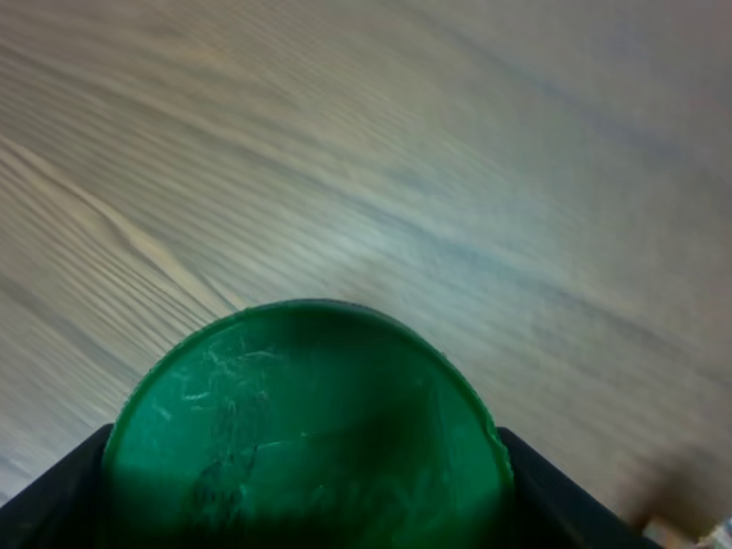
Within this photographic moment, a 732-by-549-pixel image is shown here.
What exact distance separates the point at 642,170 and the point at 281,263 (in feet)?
0.720

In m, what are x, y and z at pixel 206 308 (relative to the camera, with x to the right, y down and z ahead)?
(-0.097, 0.021, 0.294)

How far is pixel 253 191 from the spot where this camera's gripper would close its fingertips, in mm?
230

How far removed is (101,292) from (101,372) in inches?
1.96

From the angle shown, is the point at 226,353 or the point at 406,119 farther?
the point at 406,119

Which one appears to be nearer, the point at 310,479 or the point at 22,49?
the point at 310,479

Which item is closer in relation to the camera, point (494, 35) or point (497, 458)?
point (497, 458)

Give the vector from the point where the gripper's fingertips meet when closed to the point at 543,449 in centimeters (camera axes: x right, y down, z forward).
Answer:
(11.0, 6.5, 19.8)

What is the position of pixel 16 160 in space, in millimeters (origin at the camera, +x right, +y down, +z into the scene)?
(-226, -73, 298)

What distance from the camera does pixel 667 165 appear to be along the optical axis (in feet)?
0.997

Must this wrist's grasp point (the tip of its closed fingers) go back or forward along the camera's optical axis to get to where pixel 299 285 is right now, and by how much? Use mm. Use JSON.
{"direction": "forward", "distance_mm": 201}

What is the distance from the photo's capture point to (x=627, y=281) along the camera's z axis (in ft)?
0.982

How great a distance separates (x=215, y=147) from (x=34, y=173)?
12.0 centimetres

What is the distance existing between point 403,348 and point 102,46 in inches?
12.87

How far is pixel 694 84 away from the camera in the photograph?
0.307 metres

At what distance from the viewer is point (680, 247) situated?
0.301m

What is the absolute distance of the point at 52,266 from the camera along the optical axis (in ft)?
0.964

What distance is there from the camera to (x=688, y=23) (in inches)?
12.19

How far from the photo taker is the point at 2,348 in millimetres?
290

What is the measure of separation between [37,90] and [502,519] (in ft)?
1.181

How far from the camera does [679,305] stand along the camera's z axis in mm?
299

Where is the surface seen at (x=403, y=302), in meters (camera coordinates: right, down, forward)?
(0.021, 0.017, 0.296)

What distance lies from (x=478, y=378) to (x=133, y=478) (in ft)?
0.803

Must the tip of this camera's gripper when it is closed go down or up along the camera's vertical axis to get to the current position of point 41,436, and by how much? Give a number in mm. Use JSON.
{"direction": "down", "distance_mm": 66}

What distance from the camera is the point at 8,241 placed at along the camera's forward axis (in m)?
0.294

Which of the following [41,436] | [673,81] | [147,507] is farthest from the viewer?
[673,81]

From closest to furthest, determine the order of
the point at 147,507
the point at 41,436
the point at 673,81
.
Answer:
the point at 147,507 < the point at 41,436 < the point at 673,81
